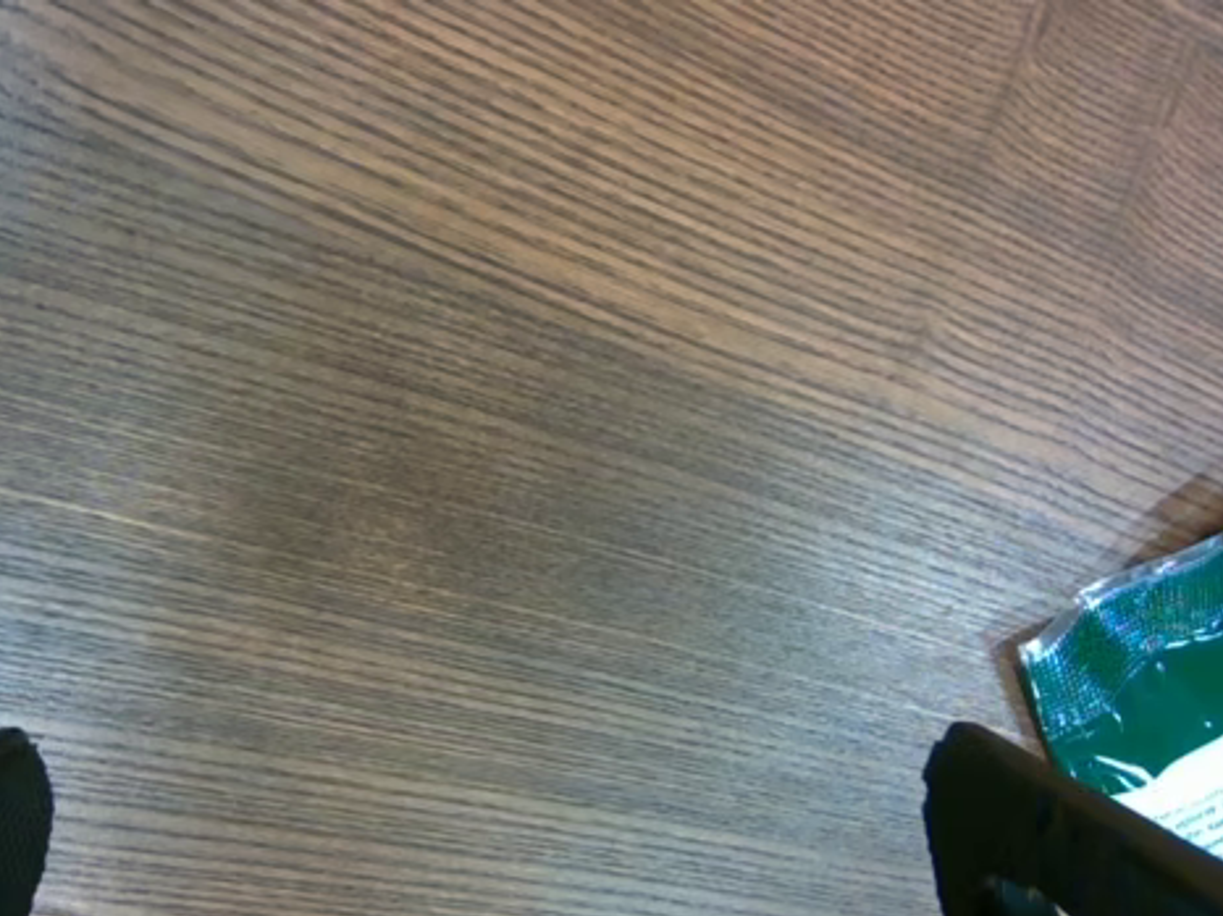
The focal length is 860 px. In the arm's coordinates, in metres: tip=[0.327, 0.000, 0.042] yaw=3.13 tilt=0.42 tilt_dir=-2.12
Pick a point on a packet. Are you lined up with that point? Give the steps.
Packet: pixel (1177, 673)
Spot straight below the gripper: (418, 638)
Error right in the picture ~ 0.166 m
Error up in the picture ~ -0.018 m
Picture right, in the arm's axes = (cos(yaw), sin(yaw)) = (cos(3.13), sin(3.13)) = (-1.000, 0.012)
Picture up, in the arm's axes = (-sin(yaw), cos(yaw)) = (-0.012, -1.000)
Move = error right * picture right + error up * picture up = 0.166 * (-1.000, 0.012) + (-0.018) * (-0.012, -1.000) = (-0.166, 0.020) m
New position = tip + move = (0.327, 0.000) + (-0.166, 0.020) = (0.161, 0.020) m
Distance to move = sqrt((-0.166)**2 + 0.020**2) = 0.167 m
Lined up (within 0.02 m)? 0.167 >= 0.02, so no
